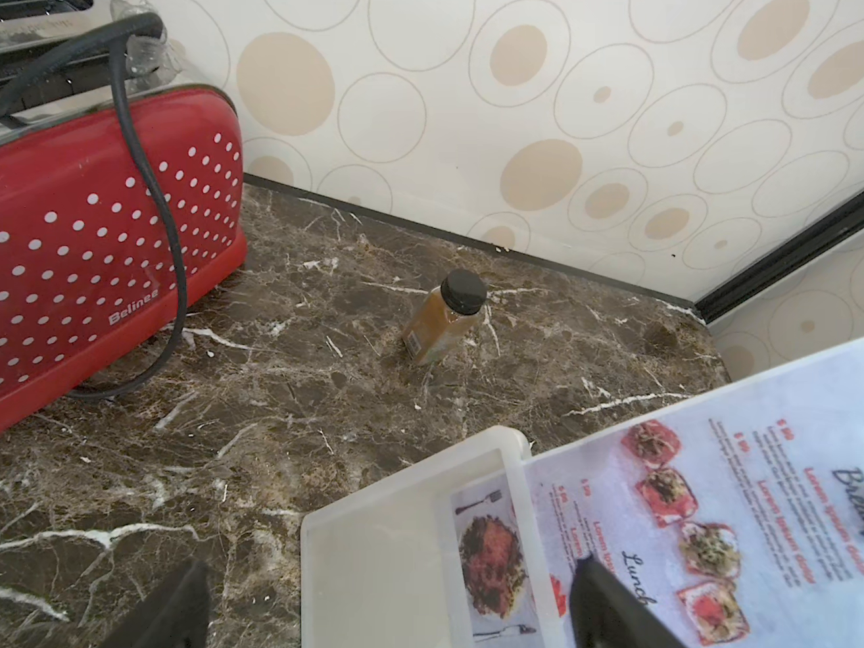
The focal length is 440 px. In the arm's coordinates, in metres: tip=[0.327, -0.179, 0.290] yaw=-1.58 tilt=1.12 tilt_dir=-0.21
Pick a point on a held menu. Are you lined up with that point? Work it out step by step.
Held menu: at (786, 522)
Going straight down, the gripper lands at: (238, 641)
Error right in the picture ≈ 0.121 m
Error up in the picture ≈ 0.019 m
Picture right, in the arm's axes = (cos(yaw), sin(yaw)) = (cos(-1.58), sin(-1.58)) = (-0.009, -1.000)
Picture up, in the arm's axes = (-sin(yaw), cos(yaw)) = (1.000, -0.009)
Move = error right × picture right + error up × picture up = 0.121 × (-0.009, -1.000) + 0.019 × (1.000, -0.009) = (0.018, -0.121) m
New position = tip + move = (0.327, -0.179) + (0.018, -0.121) = (0.345, -0.300) m
Length of the move = √(0.018² + (-0.121)²) = 0.122 m
Lined up (within 0.02 m)? 0.122 ≥ 0.02, so no
